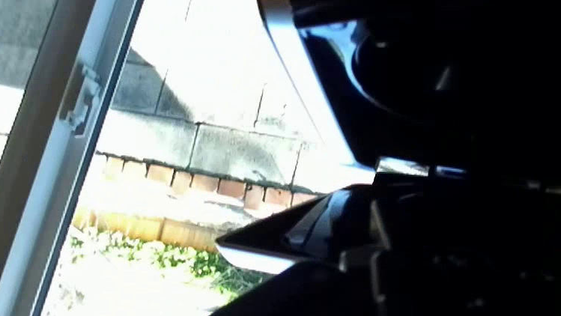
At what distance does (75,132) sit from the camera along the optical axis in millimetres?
553

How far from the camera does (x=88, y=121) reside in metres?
0.562

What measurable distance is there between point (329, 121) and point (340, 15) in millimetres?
98

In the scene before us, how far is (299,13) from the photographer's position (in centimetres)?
24.2

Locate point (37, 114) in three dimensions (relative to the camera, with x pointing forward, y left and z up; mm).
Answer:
(534, 232, 41)

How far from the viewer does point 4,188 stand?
516mm

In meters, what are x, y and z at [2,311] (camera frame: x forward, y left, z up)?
(0.508, 0.256, -0.141)

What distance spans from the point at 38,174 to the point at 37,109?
63 mm

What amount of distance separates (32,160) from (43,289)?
127mm

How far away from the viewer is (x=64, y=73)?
1.792 feet

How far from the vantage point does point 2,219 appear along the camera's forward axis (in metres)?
0.509

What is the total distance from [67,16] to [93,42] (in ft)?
0.109

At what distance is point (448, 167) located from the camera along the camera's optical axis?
0.349 metres

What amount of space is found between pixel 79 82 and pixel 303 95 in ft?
1.076

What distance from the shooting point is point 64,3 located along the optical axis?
1.850ft

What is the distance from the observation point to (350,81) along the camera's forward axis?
0.283 meters

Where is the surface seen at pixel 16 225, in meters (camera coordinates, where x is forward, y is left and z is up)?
(0.509, 0.242, -0.063)
